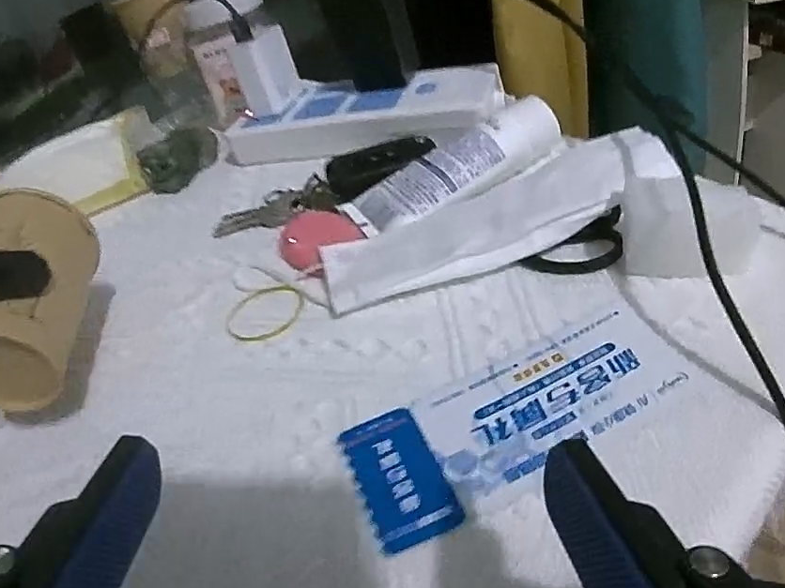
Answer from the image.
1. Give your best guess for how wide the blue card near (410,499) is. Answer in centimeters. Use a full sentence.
For the blue card near (410,499), the width is 2.7 centimeters.
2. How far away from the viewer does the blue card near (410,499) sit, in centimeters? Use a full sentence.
The estimated depth of the blue card near (410,499) from the camera is 17.6 centimeters.
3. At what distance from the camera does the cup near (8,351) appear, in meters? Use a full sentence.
Measured from the camera, the cup near (8,351) is 0.206 meters away.
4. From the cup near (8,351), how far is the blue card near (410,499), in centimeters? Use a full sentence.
The estimated distance from the blue card near (410,499) to the cup near (8,351) is 16.8 centimeters.
